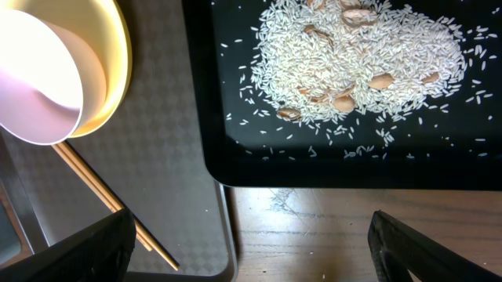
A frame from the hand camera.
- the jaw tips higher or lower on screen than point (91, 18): lower
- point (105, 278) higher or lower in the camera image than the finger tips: lower
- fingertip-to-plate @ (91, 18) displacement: left by 153 millimeters, up by 77 millimeters and forward by 197 millimeters
